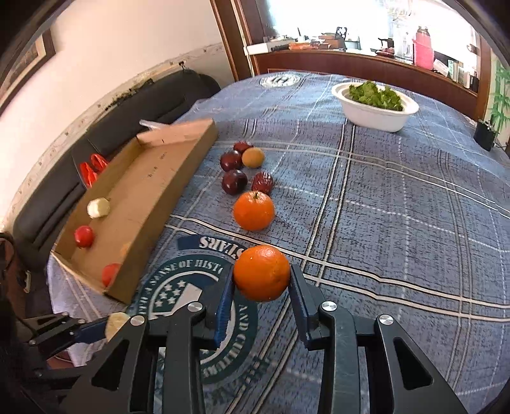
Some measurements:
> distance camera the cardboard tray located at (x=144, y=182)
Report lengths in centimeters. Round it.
It's about 27 cm away.
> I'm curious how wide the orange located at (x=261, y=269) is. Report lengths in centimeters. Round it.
I'd put it at 3 cm.
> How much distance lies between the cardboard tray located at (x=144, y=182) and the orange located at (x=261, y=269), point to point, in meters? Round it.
It comes to 0.27 m.
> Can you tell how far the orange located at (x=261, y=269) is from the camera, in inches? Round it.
About 4 in.
